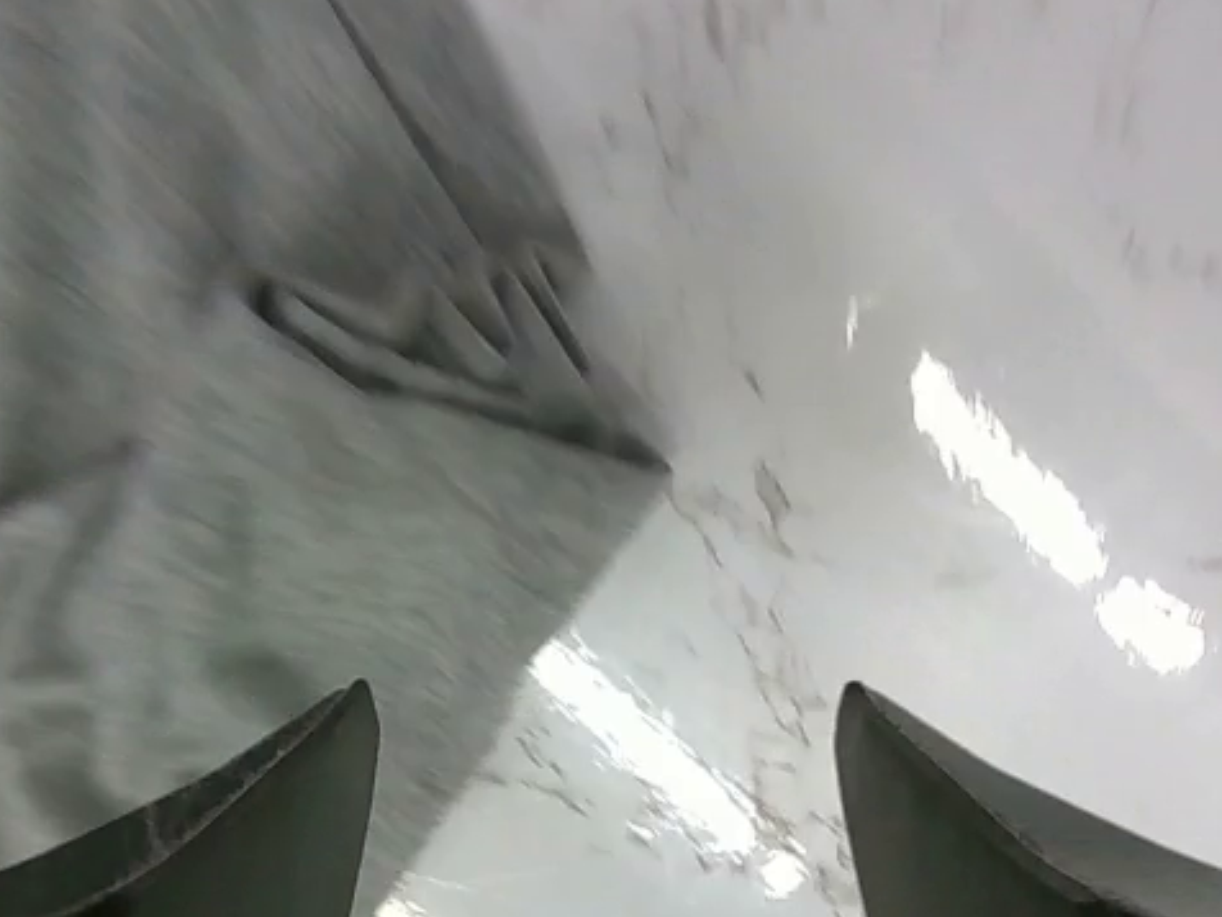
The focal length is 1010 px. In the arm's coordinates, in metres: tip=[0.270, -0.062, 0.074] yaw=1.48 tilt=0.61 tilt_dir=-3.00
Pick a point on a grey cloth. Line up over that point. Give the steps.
Grey cloth: at (111, 532)
Going straight down, the gripper lands at: (651, 602)
Offset right in the picture ≈ -0.115 m
Offset up in the picture ≈ 0.012 m
Picture right, in the arm's axes = (cos(yaw), sin(yaw)) = (cos(1.48), sin(1.48)) = (0.091, 0.996)
Picture up, in the arm's axes = (-sin(yaw), cos(yaw)) = (-0.996, 0.091)
Move = offset right * picture right + offset up * picture up = -0.115 * (0.091, 0.996) + 0.012 * (-0.996, 0.091) = (-0.022, -0.113) m
New position = tip + move = (0.270, -0.062) + (-0.022, -0.113) = (0.248, -0.175) m
Distance to move = sqrt((-0.022)^2 + (-0.113)^2) = 0.115 m
Lined up to begin with (within 0.02 m)? 0.115 >= 0.02, so no
